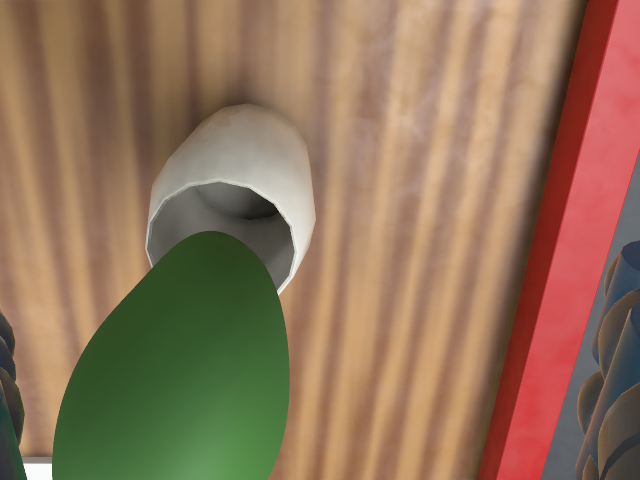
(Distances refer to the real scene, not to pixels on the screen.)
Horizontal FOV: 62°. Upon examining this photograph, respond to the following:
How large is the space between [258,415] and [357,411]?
455mm

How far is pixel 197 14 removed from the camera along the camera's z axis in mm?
422

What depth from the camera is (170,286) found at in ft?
0.664

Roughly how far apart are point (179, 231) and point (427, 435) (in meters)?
0.396

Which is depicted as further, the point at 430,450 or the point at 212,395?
the point at 430,450

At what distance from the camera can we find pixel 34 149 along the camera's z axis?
1.525 feet

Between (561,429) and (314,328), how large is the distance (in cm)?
144.4

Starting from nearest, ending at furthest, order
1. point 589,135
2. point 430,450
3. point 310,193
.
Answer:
point 310,193
point 589,135
point 430,450

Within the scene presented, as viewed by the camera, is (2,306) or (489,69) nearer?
(489,69)

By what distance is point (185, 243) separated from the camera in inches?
9.75

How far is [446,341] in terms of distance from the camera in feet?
1.854

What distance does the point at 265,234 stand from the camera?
18.19 inches

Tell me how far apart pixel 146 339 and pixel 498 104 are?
1.252 feet

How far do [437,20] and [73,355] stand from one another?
19.01 inches

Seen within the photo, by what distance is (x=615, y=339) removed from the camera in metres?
0.083

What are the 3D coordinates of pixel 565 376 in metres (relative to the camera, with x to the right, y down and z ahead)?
(0.243, 0.135, 0.526)

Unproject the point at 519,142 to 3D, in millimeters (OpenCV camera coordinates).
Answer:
(178, -87, 473)

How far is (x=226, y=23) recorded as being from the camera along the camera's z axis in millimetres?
425

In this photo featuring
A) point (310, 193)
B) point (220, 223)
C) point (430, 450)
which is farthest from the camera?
point (430, 450)

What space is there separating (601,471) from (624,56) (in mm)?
417

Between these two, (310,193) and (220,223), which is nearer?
(310,193)

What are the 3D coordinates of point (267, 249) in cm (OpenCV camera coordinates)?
(-4.3, 0.8, 43.6)

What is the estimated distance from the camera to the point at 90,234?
0.501 metres
